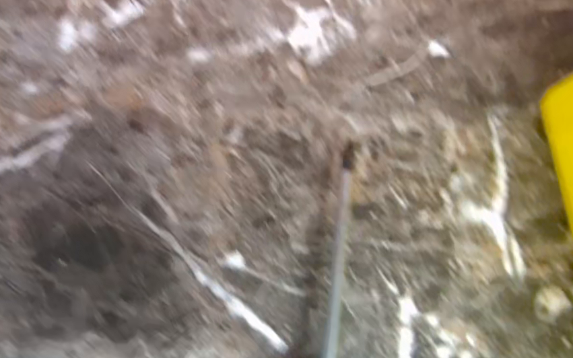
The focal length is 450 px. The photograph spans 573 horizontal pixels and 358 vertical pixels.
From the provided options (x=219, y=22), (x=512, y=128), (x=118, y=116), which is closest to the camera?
(x=118, y=116)

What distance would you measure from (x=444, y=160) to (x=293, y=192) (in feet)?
0.24

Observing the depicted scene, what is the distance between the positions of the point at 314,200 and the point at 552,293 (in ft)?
0.37

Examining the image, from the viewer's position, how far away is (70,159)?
0.19 m

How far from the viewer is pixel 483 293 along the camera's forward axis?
22.1 cm

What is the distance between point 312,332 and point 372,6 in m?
0.15

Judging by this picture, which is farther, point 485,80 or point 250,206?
point 485,80

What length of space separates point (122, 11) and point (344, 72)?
0.11 metres

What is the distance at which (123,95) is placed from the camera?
0.20 metres

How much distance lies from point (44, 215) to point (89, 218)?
0.064 feet

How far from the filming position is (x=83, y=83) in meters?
0.20

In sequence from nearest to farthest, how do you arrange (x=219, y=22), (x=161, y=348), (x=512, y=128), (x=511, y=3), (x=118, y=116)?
(x=161, y=348) → (x=118, y=116) → (x=219, y=22) → (x=512, y=128) → (x=511, y=3)

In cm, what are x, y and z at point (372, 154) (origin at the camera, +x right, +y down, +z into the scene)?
(3.6, -0.9, 22.6)

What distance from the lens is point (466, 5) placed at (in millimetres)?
261

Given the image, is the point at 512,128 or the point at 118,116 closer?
the point at 118,116

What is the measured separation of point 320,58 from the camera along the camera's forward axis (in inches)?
9.17

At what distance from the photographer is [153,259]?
186 mm

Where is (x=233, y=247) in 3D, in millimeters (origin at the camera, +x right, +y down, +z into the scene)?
(-24, 29, 197)

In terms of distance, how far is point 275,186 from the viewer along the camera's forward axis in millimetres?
210

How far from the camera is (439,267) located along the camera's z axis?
22.0 centimetres

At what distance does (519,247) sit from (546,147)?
0.161 feet

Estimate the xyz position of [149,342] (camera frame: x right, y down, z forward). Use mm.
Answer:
(-58, 64, 177)

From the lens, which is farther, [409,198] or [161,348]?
[409,198]
